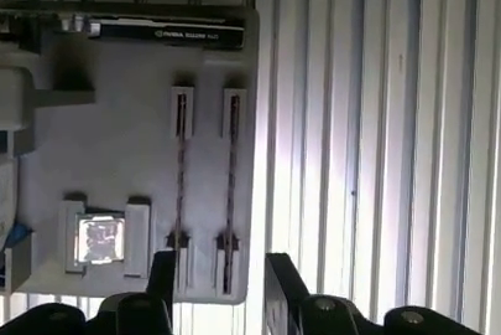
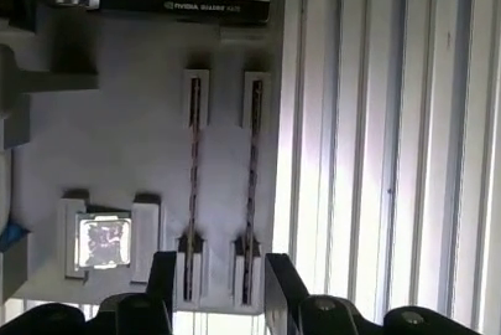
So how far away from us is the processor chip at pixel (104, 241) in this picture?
approximately 31.1 cm
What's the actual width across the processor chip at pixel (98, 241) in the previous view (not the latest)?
approximately 3.5 cm
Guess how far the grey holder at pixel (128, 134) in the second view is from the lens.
approximately 31.2 cm
